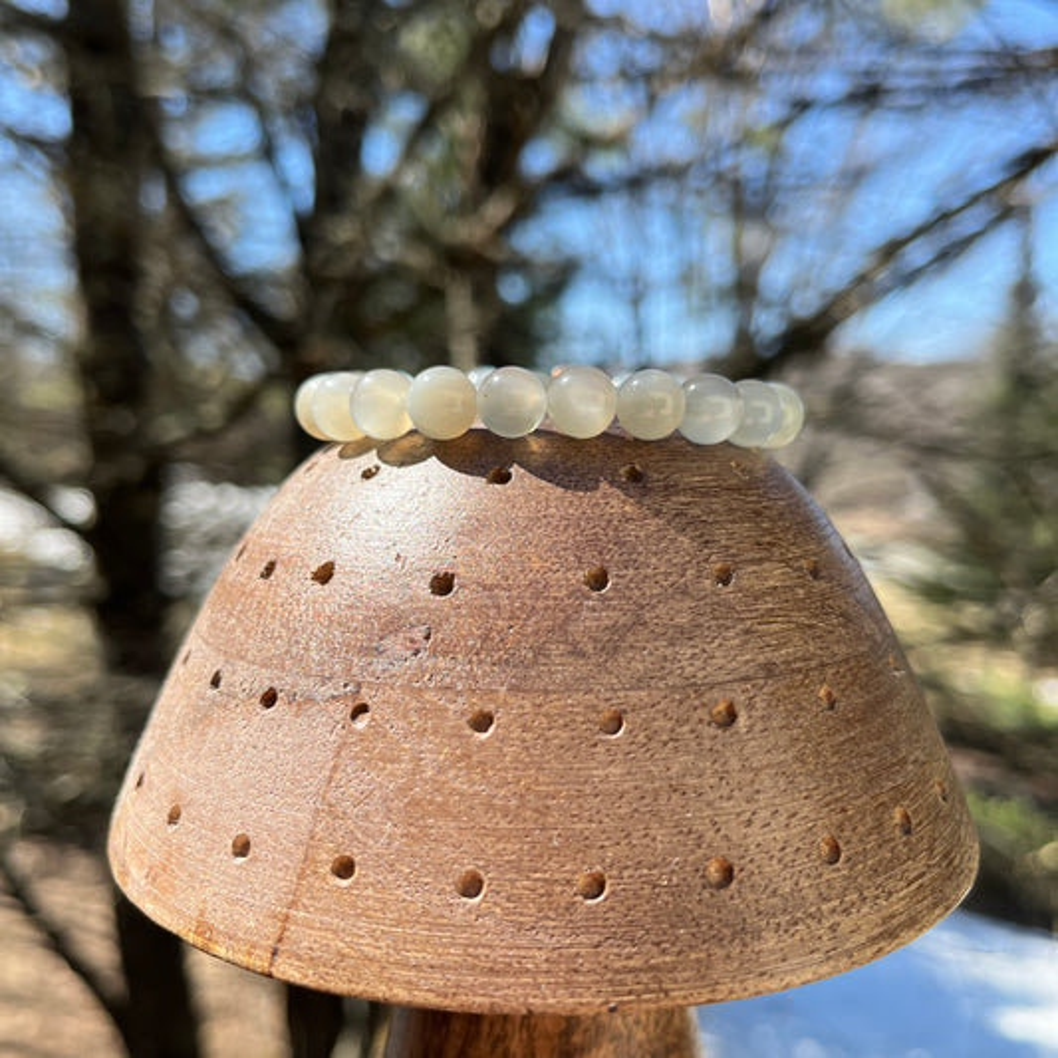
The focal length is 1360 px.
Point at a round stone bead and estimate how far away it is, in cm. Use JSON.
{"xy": [441, 403], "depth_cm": 17.9}
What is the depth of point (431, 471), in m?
0.182
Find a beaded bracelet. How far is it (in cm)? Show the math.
Pixel: (540, 399)
Opposite edges: (294, 399), (802, 411)
Apparent size = sqrt((802 - 294)^2 + (411 - 399)^2) = 508 px
Actual size: about 6.8 cm
Depth = focal length * actual size / apparent size = 1360 * 6.8 / 508 = 18.2 cm
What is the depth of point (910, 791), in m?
0.178
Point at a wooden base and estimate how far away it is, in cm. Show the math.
Pixel: (540, 1035)
Opposite edges: (390, 1035), (695, 1035)
Apparent size = 695 - 390 = 305 px
Actual size: about 4.3 cm
Depth = focal length * actual size / apparent size = 1360 * 4.3 / 305 = 19.2 cm
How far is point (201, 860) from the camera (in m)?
0.170
